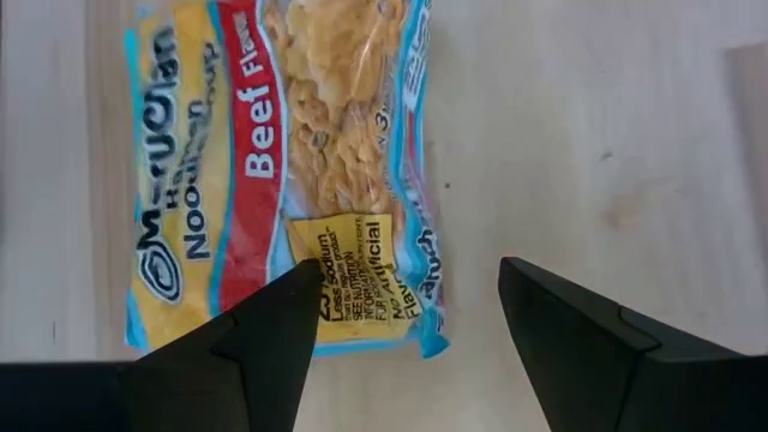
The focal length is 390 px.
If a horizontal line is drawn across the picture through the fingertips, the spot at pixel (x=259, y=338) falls below it.
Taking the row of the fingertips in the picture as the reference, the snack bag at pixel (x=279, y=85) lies above it.
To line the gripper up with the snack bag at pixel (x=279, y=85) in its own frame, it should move 38 millimetres to the left and 51 millimetres up.
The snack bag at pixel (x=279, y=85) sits 65 millimetres from the gripper's fingertips.
